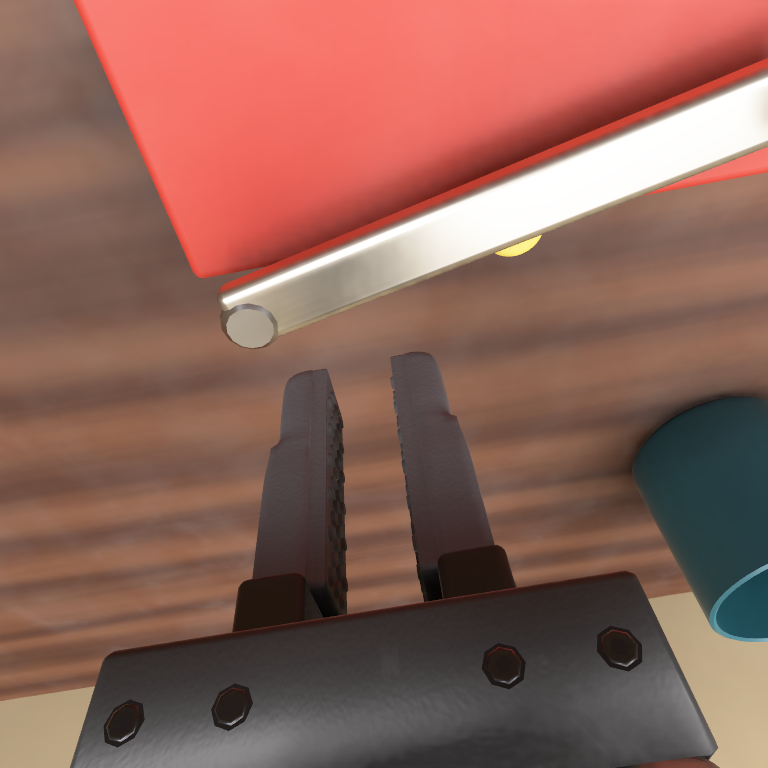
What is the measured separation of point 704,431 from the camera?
0.271m

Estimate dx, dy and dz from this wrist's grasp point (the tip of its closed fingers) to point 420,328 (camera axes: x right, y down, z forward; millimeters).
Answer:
(21, -26, 111)

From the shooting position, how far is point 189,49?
0.116m

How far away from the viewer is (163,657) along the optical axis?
68 millimetres

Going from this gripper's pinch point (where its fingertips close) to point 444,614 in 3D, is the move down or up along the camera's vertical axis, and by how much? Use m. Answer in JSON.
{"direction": "down", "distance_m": 0.027}

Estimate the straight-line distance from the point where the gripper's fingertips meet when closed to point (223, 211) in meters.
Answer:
0.059

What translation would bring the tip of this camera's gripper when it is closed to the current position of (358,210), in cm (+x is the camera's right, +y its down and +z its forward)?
(-0.2, -4.7, 1.2)

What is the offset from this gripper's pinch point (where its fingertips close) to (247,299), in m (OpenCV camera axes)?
(-0.029, -0.022, 0.003)

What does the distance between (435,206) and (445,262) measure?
0.014m

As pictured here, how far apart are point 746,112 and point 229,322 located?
126 mm

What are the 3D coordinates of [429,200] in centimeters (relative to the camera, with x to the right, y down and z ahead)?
(1.1, -4.3, 12.6)

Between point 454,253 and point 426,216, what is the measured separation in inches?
0.46

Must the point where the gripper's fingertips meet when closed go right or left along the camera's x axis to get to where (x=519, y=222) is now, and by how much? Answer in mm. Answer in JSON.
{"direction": "right", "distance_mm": 37}

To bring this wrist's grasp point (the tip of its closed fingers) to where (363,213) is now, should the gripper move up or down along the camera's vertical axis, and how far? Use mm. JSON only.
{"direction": "up", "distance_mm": 46}

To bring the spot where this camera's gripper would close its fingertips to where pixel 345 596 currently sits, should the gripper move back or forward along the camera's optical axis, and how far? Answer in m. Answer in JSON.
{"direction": "back", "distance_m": 0.033}

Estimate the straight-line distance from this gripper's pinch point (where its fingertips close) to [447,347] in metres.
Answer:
0.125

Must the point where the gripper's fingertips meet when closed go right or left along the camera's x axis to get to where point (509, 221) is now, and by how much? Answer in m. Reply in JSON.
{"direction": "right", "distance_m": 0.034}

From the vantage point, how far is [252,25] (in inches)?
4.50

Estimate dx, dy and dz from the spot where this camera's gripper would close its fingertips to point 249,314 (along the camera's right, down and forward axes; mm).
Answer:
(-29, -18, 5)

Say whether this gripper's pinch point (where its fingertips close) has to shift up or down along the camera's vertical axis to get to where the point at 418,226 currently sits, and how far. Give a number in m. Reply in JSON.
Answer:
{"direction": "up", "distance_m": 0.037}
